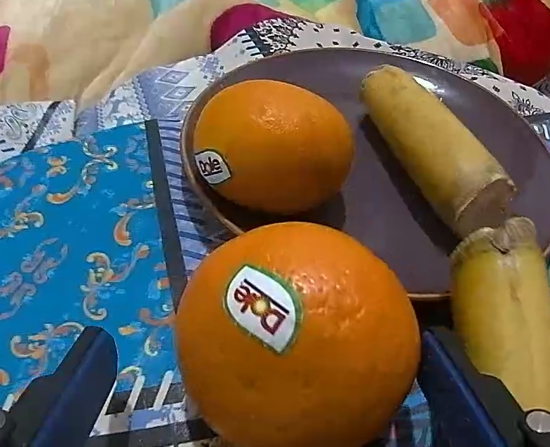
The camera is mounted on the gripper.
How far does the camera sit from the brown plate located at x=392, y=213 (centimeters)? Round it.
19
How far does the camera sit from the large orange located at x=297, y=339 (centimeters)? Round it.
9
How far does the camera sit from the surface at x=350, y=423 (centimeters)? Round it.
9
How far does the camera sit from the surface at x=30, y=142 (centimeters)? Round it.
31
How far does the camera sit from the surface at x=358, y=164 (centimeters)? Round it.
21
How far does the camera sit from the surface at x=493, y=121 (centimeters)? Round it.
23
